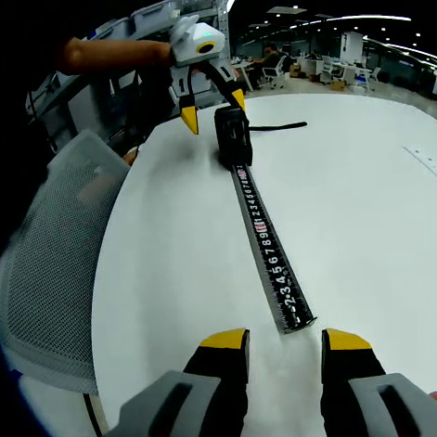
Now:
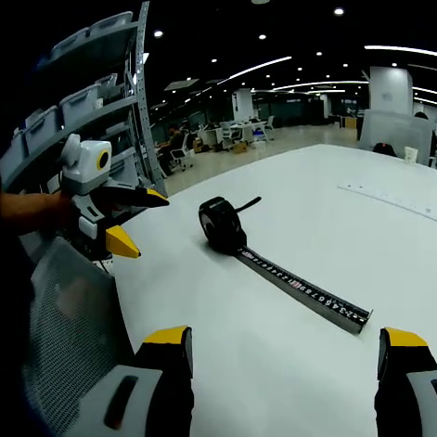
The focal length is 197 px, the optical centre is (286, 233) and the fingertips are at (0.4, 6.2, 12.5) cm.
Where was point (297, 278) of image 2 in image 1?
[267, 221]
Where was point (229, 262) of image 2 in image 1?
[223, 176]
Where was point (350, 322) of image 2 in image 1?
[279, 314]
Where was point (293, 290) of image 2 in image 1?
[253, 234]
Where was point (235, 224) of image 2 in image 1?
[237, 135]
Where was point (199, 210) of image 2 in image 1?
[215, 113]
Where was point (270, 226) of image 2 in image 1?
[298, 154]
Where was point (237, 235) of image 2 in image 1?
[240, 148]
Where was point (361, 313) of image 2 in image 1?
[303, 310]
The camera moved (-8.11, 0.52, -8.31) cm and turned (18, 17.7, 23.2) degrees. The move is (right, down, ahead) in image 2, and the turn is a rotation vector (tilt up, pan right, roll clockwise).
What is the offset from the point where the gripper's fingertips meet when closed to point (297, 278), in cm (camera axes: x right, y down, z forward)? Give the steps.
Same point in image 1: (267, 221)
Lens distortion: small
With the camera's turn undone = (267, 221) rotated by (-18, -17.7, -23.2) degrees = (211, 308)
Disparity in x = 211 - 297 = -86 px
Pixels from centre = 211 - 286 = -75 px
Depth = (focal length * move right - pixels from centre * move ahead) / disparity = (197 * (-8.11) - (-75) * (-8.31)) / (-86) = (-1597.67 - 623.25) / (-86) = -2220.92 / (-86) = 25.8 cm
Right of the camera = (x - centre x) * depth / focal length = (297 - 286) * 25.8 / 197 = 1.4 cm
Down from the camera = (y - centre y) * depth / focal length = (278 - 233) * 25.8 / 197 = 5.9 cm
From the fingertips = (right, down, depth) - fingertips = (1.4, 5.9, 25.8) - (0.4, 6.2, 12.5) = (1.0, -0.3, 13.3) cm
Would closing now pinch that exact spot? no
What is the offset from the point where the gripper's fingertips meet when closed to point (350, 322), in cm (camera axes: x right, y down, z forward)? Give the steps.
Same point in image 1: (279, 314)
Lens distortion: too large to triangulate
Depth by eye: about 19.6 cm
Right of the camera: about 7.1 cm
Down from the camera: about 9.9 cm
From the fingertips = (right, down, depth) - fingertips = (7.1, 9.9, 19.6) - (0.4, 6.2, 12.5) = (6.7, 3.7, 7.1) cm
Would closing now pinch that exact spot? no
